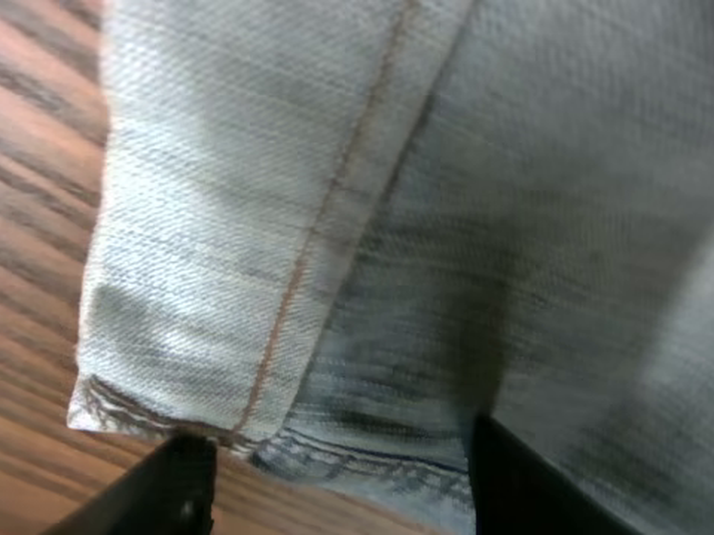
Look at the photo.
Q1. Tell me how far it is between the spot at pixel (322, 494) and the spot at pixel (634, 240).
(A) 0.087 metres
(B) 0.042 metres
(C) 0.126 metres
(D) 0.060 metres
A1. A

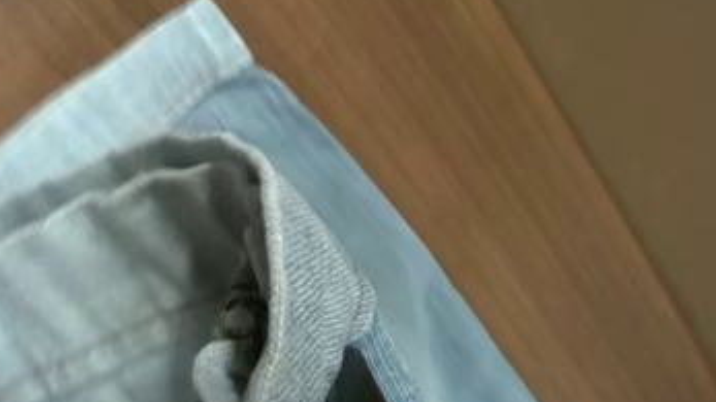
Q2. Tell me how far it is between the spot at pixel (471, 135) and the spot at pixel (174, 50).
(A) 0.207 metres
(B) 0.096 metres
A2. A

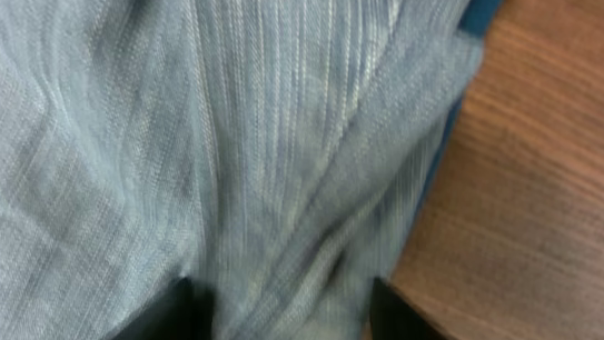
Q3. Tell me how far it is between the spot at pixel (250, 187) and the spot at pixel (593, 229).
(A) 0.177 metres
(B) 0.120 metres
(C) 0.263 metres
A3. B

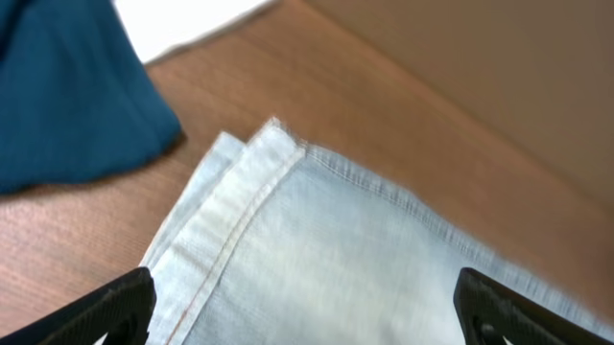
Q4. Tell me how far it is between the spot at pixel (458, 324) and the spot at pixel (435, 143).
(A) 0.058 metres
(B) 0.032 metres
(C) 0.104 metres
(D) 0.187 metres
A4. D

